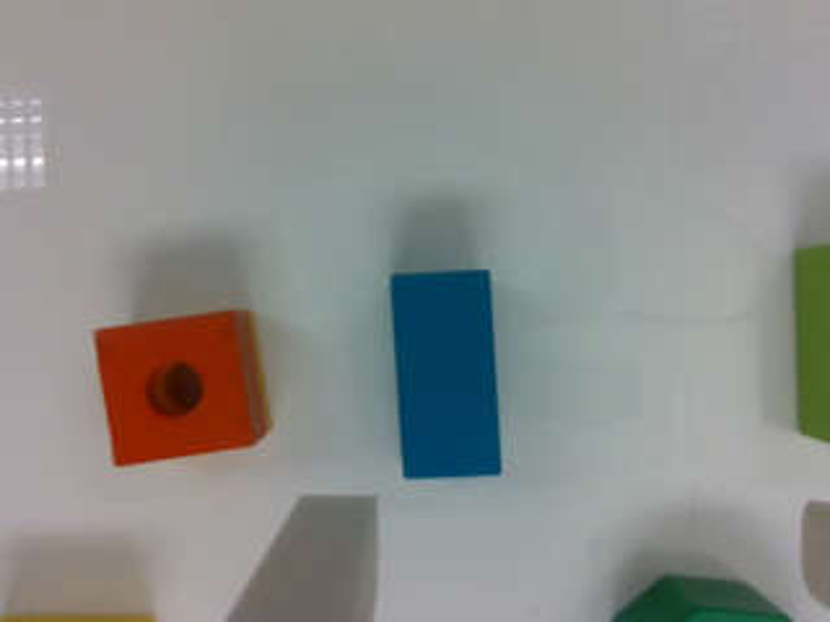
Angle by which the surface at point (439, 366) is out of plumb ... 90°
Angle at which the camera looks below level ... 90°
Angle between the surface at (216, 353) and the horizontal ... 0°
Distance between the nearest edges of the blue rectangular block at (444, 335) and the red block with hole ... 0.041 m
